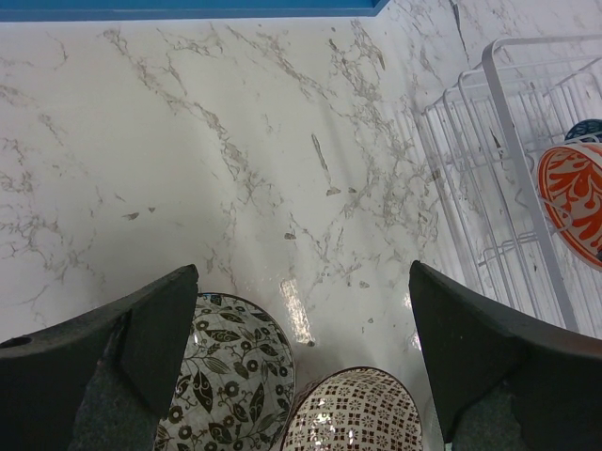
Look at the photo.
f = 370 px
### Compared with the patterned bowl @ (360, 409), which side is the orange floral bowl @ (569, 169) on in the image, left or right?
Right.

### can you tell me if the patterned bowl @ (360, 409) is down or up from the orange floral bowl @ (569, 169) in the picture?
Down.

